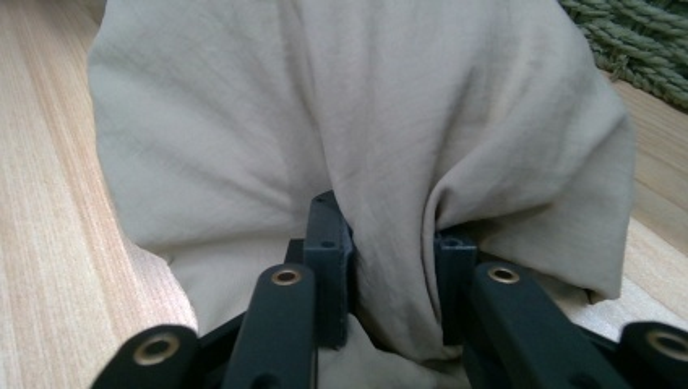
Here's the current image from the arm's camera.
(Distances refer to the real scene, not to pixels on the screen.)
The distance separating the spot at [344, 329] and the spot at [437, 229] is roughly 3 cm.
The distance between the lens and the spot at [372, 51] is 7 cm.
Out of the spot at [253, 201] and the spot at [430, 140], the one further from the camera is the spot at [253, 201].
From the lens, the spot at [648, 33] is about 13 cm away.
The z-distance from the camera to the spot at [437, 229] is 7 cm.
The camera is separated from the spot at [344, 329] by 8 cm.
Looking through the camera, the spot at [391, 221] is about 7 cm away.
